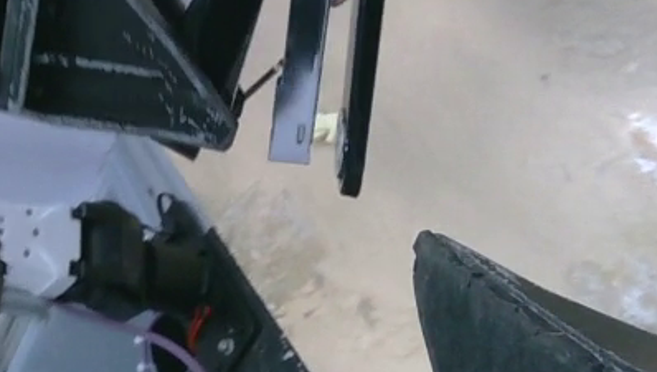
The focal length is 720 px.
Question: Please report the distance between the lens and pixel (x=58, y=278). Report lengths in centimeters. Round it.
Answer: 53 cm

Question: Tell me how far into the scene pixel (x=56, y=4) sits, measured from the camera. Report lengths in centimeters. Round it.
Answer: 23 cm

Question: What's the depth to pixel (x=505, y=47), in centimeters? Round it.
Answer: 48 cm

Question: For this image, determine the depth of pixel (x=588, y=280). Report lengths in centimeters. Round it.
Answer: 41 cm

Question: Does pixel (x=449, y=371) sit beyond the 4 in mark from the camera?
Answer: yes

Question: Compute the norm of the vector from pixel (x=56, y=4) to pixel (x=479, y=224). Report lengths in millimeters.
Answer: 311 mm

